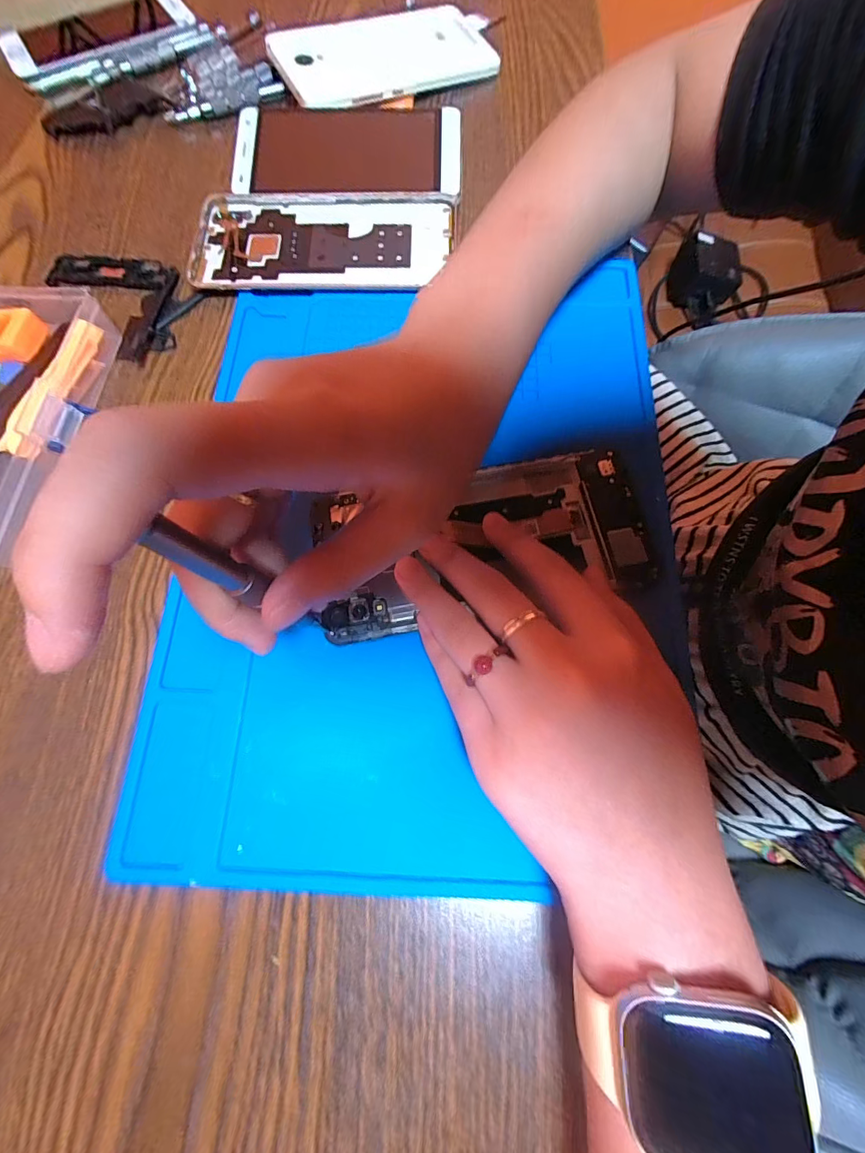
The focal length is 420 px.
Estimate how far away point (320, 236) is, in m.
0.246
